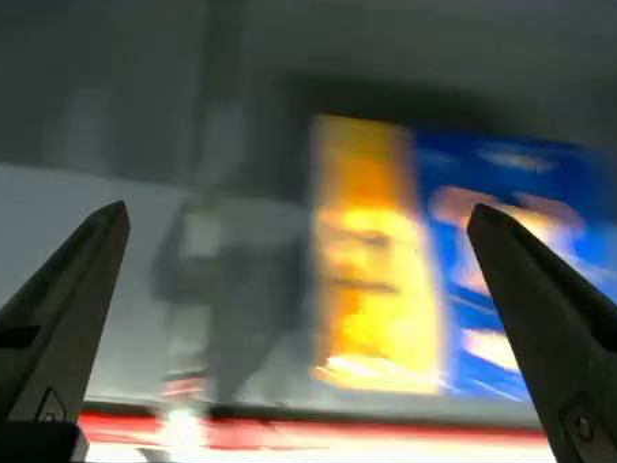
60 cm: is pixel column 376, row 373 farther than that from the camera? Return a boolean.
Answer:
false
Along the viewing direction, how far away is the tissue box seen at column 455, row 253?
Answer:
Looks like 24.8 cm.
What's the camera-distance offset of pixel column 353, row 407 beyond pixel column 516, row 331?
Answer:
About 16.4 cm further away.
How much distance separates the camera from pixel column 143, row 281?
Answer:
26.2 cm from the camera.
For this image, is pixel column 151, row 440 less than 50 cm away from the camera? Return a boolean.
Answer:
true
